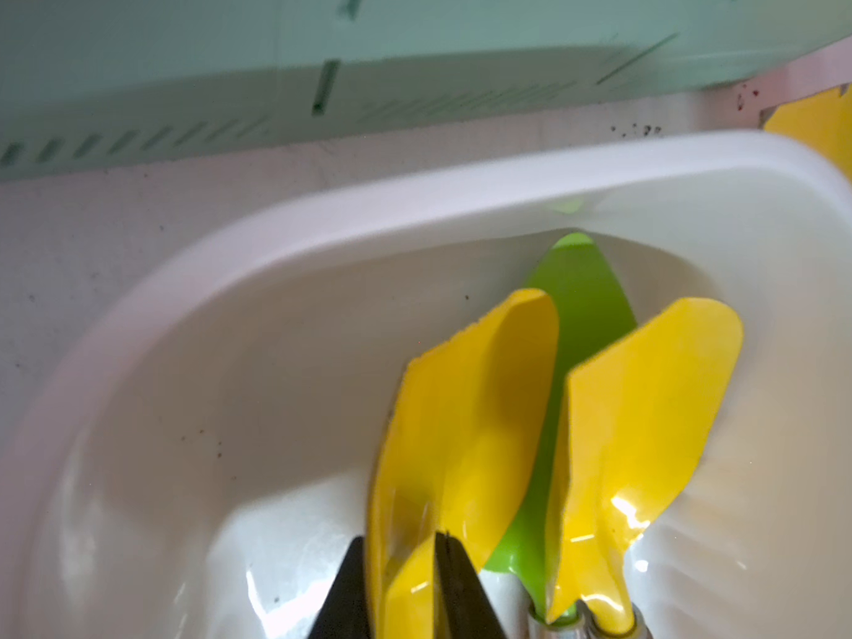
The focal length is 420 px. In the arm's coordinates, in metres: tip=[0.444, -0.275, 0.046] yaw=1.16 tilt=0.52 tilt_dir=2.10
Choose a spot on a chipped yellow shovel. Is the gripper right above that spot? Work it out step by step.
Chipped yellow shovel: at (447, 485)
Going straight down, the gripper lands at: (370, 501)
Offset right in the picture ≈ 0.015 m
Offset up in the picture ≈ 0.012 m
Picture right, in the arm's axes = (cos(yaw), sin(yaw)) = (cos(1.16), sin(1.16)) = (0.399, 0.917)
Picture up, in the arm's axes = (-sin(yaw), cos(yaw)) = (-0.917, 0.399)
Move = offset right * picture right + offset up * picture up = 0.015 * (0.399, 0.917) + 0.012 * (-0.917, 0.399) = (-0.005, 0.019) m
New position = tip + move = (0.444, -0.275) + (-0.005, 0.019) = (0.439, -0.256) m
Length of the move = sqrt((-0.005)^2 + 0.019^2) = 0.01965 m
Lined up (within 0.02 m)? 0.01965 < 0.02, so yes
